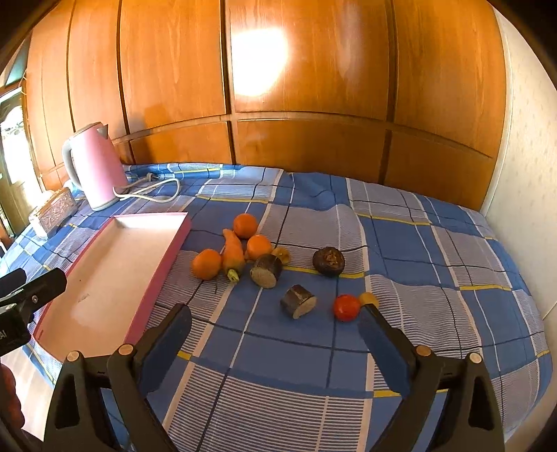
The spot located at (232, 253): less than 45 cm from camera? Return a boolean.
True

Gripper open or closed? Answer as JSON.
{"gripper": "open"}

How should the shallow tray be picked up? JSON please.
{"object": "shallow tray", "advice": "grip it by the rim and keep it level"}

the shallow pink-rimmed tray located at (174, 240) further than 56 cm from cam
Return a boolean.
False

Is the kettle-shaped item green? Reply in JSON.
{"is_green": false, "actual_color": "pink"}

what's the real distance the spot at (366, 95) to the spot located at (232, 253)
Use cm. Tell me briefly.
Looks like 44.4 cm.

In this picture, how far from the camera is the red tomato located at (345, 307), in cm? Tell me briefly.
Its depth is about 21.3 cm.

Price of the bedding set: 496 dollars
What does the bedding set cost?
496 dollars

